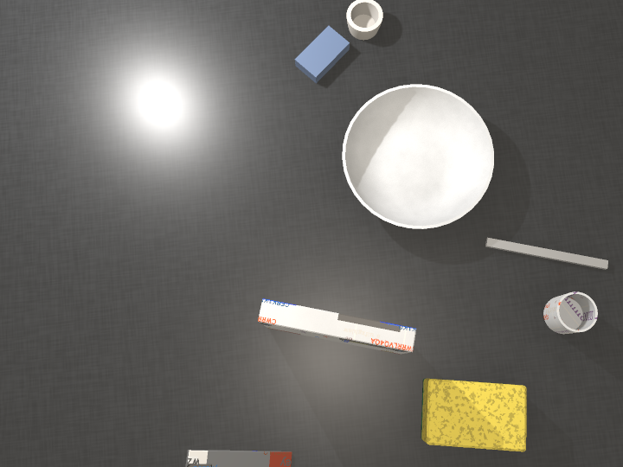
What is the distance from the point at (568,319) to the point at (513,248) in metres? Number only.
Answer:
0.08
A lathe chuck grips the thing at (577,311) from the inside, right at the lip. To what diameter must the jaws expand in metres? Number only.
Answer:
0.03
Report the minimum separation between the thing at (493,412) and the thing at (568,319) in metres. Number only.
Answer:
0.07
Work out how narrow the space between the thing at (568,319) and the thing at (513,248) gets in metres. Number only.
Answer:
0.03
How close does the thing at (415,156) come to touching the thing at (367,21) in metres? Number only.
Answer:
0.07
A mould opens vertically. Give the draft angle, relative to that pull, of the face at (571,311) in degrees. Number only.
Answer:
90
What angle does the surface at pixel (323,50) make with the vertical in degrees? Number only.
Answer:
90
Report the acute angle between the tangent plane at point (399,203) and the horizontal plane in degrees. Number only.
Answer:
27
